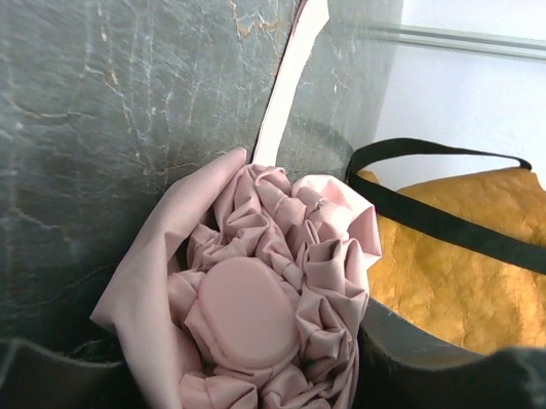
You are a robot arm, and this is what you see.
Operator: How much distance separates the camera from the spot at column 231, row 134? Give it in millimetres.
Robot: approximately 144 millimetres
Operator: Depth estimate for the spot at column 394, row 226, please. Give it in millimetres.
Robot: approximately 463 millimetres
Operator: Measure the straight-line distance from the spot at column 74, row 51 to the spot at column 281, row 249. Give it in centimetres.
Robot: approximately 5.9 centimetres
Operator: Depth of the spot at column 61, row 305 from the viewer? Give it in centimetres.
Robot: approximately 8.1 centimetres
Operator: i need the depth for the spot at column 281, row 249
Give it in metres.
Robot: approximately 0.098 metres
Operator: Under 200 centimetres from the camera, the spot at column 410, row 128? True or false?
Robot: true
